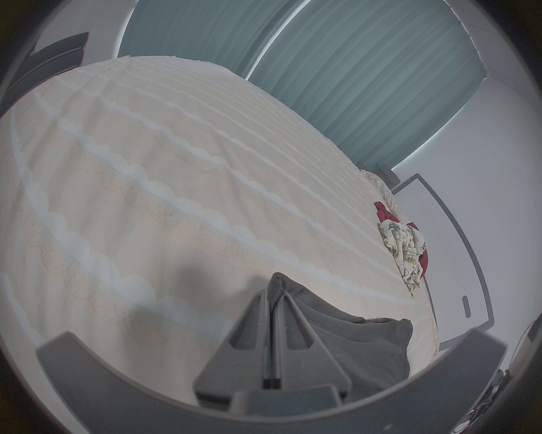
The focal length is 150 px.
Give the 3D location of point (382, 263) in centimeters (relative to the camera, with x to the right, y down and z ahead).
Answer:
(29.1, 12.1, 31.1)

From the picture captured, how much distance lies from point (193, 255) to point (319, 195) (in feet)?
0.833

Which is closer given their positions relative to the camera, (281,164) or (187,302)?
(187,302)

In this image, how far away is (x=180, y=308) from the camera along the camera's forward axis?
75mm

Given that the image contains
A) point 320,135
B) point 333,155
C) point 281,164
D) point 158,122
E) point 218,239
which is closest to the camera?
point 218,239

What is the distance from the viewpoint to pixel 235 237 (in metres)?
0.128

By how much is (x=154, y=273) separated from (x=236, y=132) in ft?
0.819

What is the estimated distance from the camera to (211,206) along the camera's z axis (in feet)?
0.428

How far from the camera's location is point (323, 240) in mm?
207

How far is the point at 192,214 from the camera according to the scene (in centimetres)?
11.6

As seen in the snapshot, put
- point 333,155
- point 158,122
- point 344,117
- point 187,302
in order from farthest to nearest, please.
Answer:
point 344,117
point 333,155
point 158,122
point 187,302

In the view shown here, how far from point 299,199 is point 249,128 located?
19.0cm

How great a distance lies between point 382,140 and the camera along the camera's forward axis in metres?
1.200

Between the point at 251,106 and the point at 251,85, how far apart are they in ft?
1.906

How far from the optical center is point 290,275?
0.141 metres

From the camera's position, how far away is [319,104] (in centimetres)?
105.6

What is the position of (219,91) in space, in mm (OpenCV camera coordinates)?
(-148, -372, 339)

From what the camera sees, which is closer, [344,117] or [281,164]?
[281,164]

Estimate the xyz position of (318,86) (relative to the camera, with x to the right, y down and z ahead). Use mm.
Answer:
(406, -1088, 939)

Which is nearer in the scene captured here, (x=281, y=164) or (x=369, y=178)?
(x=281, y=164)

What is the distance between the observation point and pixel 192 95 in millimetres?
235

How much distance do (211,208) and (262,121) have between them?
34.1 cm

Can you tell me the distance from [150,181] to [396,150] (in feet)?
6.699
